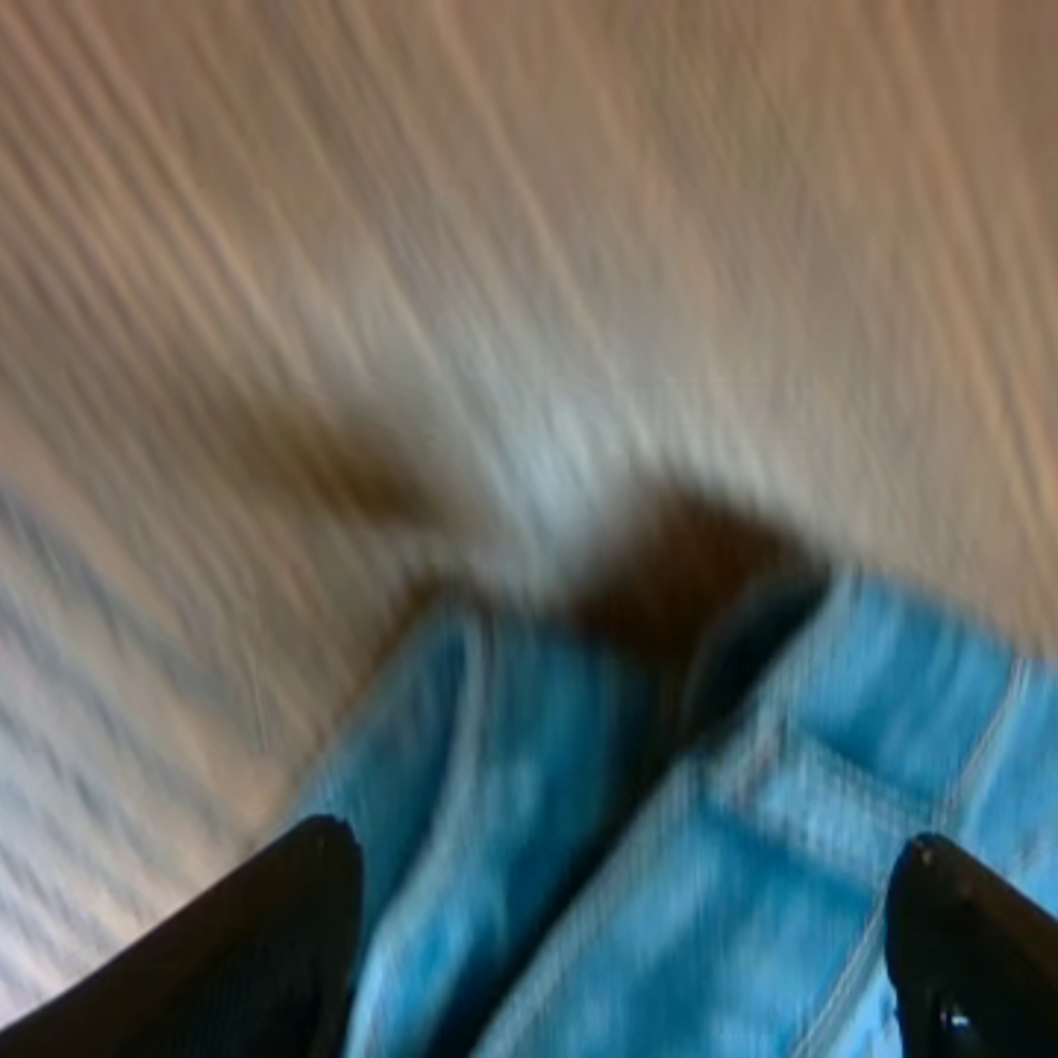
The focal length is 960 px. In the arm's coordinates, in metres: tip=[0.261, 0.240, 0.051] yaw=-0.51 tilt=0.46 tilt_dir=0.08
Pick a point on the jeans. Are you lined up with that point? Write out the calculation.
Jeans: at (633, 850)
Where the gripper would land: (474, 667)
Offset right in the image: about 0.027 m
Offset up in the image: about -0.036 m
Image right, in the arm's axes = (cos(yaw), sin(yaw)) = (cos(-0.51), sin(-0.51)) = (0.873, -0.488)
Image up, in the arm's axes = (-sin(yaw), cos(yaw)) = (0.488, 0.873)
Move = offset right * image right + offset up * image up = 0.027 * (0.873, -0.488) + (-0.036) * (0.488, 0.873) = (0.006, -0.045) m
Goal = tip + move = (0.261, 0.240) + (0.006, -0.045) = (0.267, 0.195) m
Distance to move = sqrt(0.006^2 + (-0.045)^2) = 0.045 m
Lined up (within 0.02 m)? 0.045 >= 0.02, so no
